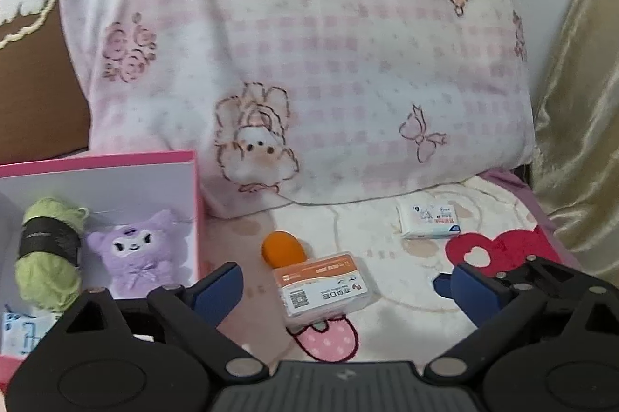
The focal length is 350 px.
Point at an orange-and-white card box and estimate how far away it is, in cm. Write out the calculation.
Pixel: (324, 288)
Endpoints: (318, 259), (334, 318)
Apparent size = √((334 - 318)² + (318 - 259)²) = 61 px
Real size ≈ 6.1 cm
Depth = focal length · real size / apparent size = 350 · 6.1 / 61 = 35.0 cm
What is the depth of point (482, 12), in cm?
42.7
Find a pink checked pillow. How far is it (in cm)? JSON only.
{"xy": [303, 52], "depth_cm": 37.6}
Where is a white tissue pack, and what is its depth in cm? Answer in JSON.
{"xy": [429, 220], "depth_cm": 43.1}
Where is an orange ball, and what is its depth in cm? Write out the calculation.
Pixel: (283, 248)
Endpoints: (261, 253), (301, 244)
Apparent size = √((301 - 261)² + (253 - 244)²) = 41 px
Real size ≈ 4.3 cm
Depth = focal length · real size / apparent size = 350 · 4.3 / 41 = 36.7 cm
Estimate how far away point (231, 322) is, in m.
0.311
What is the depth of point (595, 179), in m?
0.690
